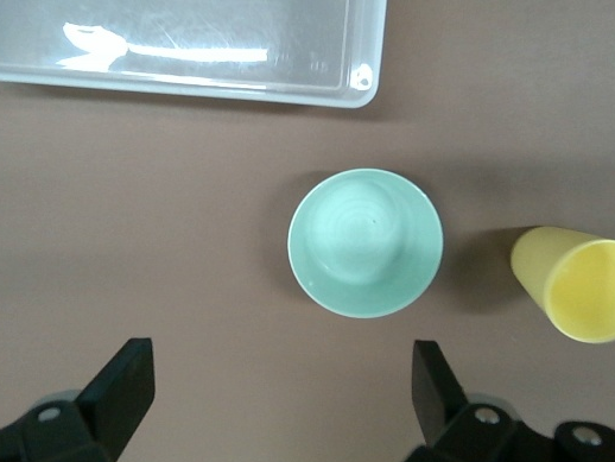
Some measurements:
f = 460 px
**Question:** From the camera's view, is the green bowl located at (363,241) to the right of my hand? Return JSON.
**Answer:** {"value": true}

**Question:** Looking at this photo, which direction (right or left) should the gripper shift to avoid the yellow cup located at (587,282)? Return JSON.
**Answer:** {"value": "left"}

